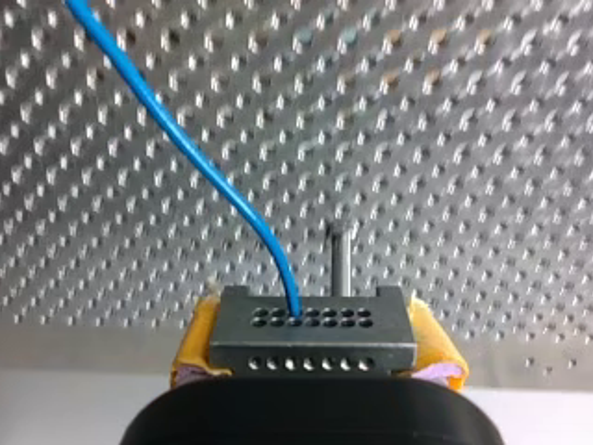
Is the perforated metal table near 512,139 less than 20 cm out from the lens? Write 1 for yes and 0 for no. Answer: 0
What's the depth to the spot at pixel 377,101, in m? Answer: 0.27 m or so.
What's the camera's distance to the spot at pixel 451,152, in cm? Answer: Close to 29 cm.
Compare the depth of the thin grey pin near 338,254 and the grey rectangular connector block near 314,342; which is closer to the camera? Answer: Pretty sure it's the grey rectangular connector block.
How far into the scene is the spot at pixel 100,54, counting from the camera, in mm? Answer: 266 mm.
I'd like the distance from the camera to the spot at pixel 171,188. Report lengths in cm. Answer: It's 32 cm away.
